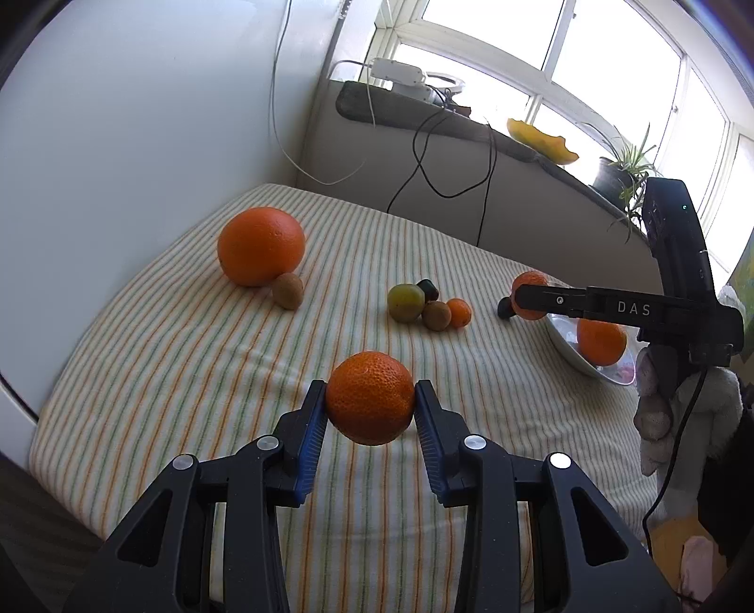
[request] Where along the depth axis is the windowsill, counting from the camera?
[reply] about 0.462m
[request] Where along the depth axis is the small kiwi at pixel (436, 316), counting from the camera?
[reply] about 0.241m
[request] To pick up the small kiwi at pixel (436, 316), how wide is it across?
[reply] about 0.025m
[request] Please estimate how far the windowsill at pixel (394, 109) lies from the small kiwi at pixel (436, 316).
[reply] about 0.456m
